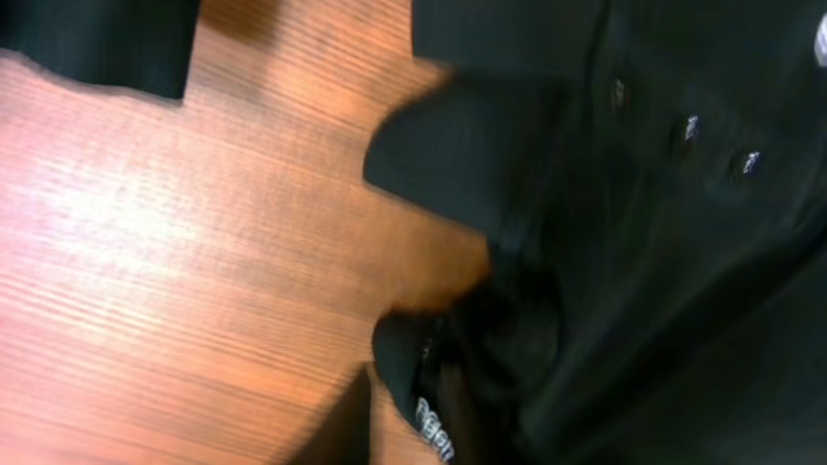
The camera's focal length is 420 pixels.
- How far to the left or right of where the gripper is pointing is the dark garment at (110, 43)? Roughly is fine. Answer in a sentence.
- With respect to the gripper tips, the lateral displacement of the dark garment at (110, 43) is 7 cm left.
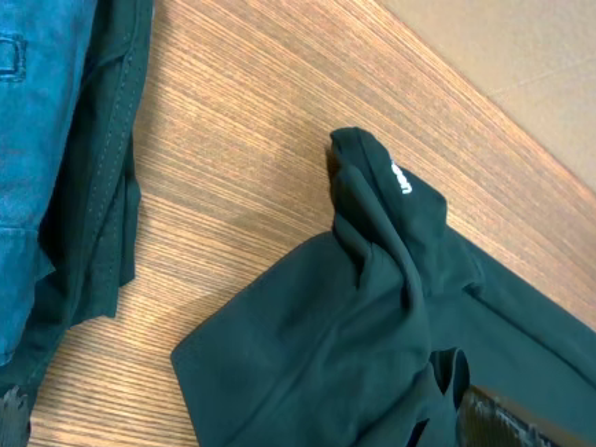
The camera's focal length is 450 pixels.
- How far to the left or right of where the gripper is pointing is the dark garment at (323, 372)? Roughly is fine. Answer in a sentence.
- With respect to the gripper tips, the lateral displacement of the dark garment at (323, 372) is 5 cm right.
